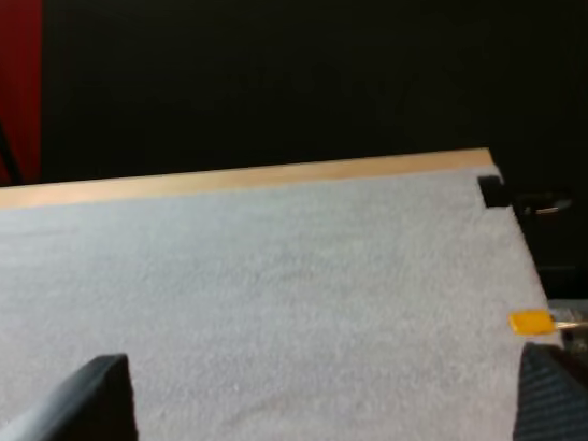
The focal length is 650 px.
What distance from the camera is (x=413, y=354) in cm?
54.5

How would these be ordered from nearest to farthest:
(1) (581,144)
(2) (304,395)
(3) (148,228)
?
(2) (304,395), (3) (148,228), (1) (581,144)

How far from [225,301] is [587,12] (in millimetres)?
911

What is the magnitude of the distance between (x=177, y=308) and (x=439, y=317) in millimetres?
244

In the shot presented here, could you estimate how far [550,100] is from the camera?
1193 millimetres

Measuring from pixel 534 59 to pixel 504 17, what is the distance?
0.092 metres

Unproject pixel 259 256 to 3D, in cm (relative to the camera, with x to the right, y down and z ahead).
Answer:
(-3.6, 3.8, 68.4)

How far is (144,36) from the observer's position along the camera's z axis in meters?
1.281

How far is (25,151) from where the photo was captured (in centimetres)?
144.7

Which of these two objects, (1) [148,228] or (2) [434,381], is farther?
(1) [148,228]

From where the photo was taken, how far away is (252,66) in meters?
1.257

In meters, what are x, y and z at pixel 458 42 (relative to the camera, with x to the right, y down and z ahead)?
(0.297, -0.321, 1.204)

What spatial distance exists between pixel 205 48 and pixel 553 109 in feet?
2.129

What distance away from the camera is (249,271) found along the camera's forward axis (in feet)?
2.181

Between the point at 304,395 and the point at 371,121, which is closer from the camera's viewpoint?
the point at 304,395

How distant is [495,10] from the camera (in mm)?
1193

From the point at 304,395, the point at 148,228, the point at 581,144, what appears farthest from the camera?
the point at 581,144

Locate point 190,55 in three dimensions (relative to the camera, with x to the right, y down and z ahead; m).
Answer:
(-0.198, -0.316, 1.273)

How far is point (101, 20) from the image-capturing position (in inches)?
50.70

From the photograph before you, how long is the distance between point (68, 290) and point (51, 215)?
0.177 meters

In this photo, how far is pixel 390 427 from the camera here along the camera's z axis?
484 millimetres

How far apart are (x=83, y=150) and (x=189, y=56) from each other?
30.0 centimetres

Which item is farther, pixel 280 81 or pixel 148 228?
pixel 280 81
